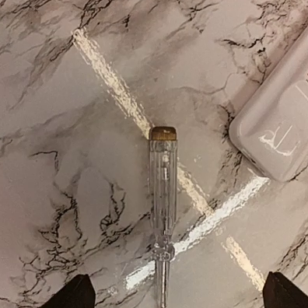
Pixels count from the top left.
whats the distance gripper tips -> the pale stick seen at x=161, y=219 Approximately 0.057 m
